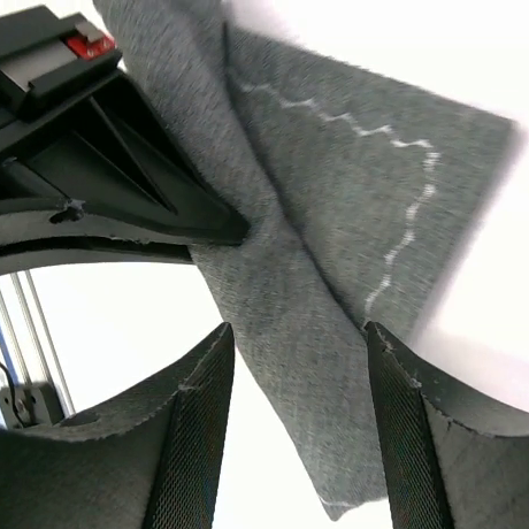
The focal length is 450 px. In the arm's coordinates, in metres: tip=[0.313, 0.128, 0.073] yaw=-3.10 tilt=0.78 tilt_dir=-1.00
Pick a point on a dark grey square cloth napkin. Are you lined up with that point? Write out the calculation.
Dark grey square cloth napkin: pixel (357, 173)
Spot straight below the gripper: (361, 296)
Offset right in the picture: about -0.003 m
Offset up in the picture: about 0.054 m
Picture right, in the arm's axes = (cos(yaw), sin(yaw)) = (cos(-3.10), sin(-3.10)) = (-0.999, -0.042)
Picture up, in the arm's axes = (-sin(yaw), cos(yaw)) = (0.042, -0.999)
Move = offset right * picture right + offset up * picture up = -0.003 * (-0.999, -0.042) + 0.054 * (0.042, -0.999) = (0.005, -0.054) m
Goal = tip + move = (0.313, 0.128) + (0.005, -0.054) = (0.318, 0.074) m
Length of the move = sqrt(0.005^2 + (-0.054)^2) = 0.054 m
Lined up (within 0.02 m)? 0.054 >= 0.02, so no
